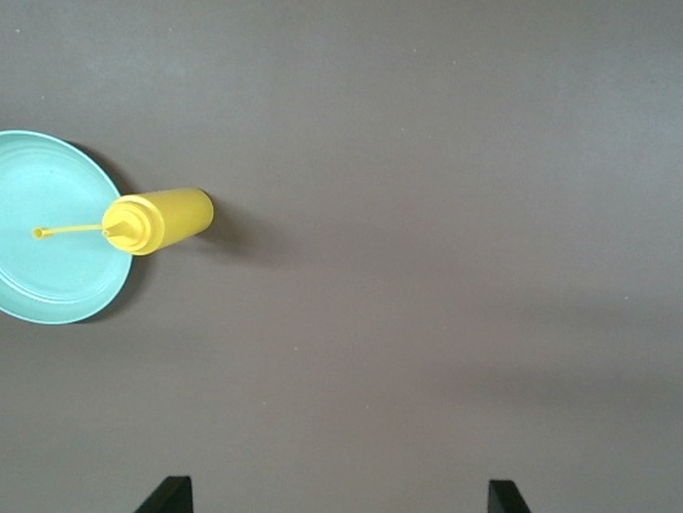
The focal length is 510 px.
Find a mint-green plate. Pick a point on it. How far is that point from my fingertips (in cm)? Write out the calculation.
Where the fingertips would meet: at (344, 490), depth ≈ 16.4 cm
Mint-green plate: at (24, 180), depth ≈ 51.9 cm
Ahead = object depth - fingertip depth = 51.9 - 16.4 = 35.5 cm
Right of the fingertips ≈ -35.8 cm
Down from the fingertips ≈ -19.2 cm
Total distance = √(ahead² + right² + down²) = √(35.5² + (-35.8)² + (-19.2)²) = 53.9 cm
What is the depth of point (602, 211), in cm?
52.4
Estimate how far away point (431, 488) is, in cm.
61.7
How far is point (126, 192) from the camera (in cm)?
52.5
